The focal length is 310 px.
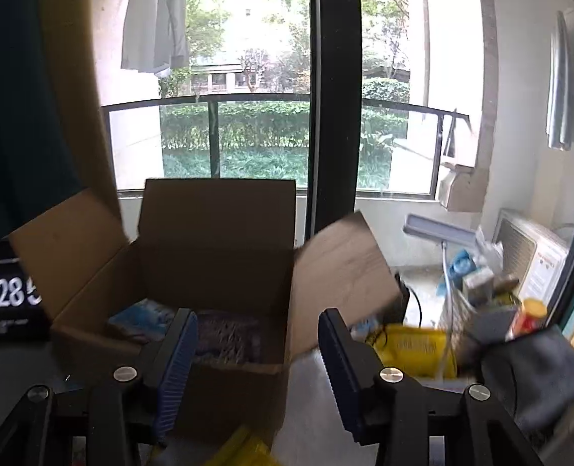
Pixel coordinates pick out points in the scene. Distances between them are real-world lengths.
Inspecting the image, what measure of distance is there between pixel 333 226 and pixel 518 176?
2.13m

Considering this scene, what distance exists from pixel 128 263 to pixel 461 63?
2.24 meters

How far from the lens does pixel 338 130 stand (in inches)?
18.38

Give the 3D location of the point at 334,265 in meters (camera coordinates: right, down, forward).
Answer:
(0.055, 0.038, 0.359)

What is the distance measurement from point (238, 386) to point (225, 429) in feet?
0.20

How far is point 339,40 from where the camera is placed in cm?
40.0

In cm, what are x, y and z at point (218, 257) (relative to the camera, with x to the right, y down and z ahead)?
(-10.8, 3.9, 48.0)

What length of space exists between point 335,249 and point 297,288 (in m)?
0.07

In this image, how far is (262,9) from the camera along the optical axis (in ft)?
4.76

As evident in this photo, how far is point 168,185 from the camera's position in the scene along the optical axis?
49.7 cm

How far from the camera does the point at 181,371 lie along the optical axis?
0.289ft

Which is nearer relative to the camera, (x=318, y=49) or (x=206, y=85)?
(x=318, y=49)

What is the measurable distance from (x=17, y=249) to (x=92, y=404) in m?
0.32

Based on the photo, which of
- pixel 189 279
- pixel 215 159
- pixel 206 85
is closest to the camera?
pixel 189 279

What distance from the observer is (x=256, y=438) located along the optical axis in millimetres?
256

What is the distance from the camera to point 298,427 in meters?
0.32

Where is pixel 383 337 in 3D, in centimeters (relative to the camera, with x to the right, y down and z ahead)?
(13.1, 13.8, 38.3)

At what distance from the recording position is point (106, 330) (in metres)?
0.38

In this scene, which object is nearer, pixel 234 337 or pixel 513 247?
pixel 234 337

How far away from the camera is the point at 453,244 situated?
0.45 metres

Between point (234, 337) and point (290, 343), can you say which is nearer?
point (290, 343)

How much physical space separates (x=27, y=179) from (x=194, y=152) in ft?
5.15

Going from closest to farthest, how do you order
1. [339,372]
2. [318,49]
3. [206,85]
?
[339,372] < [318,49] < [206,85]
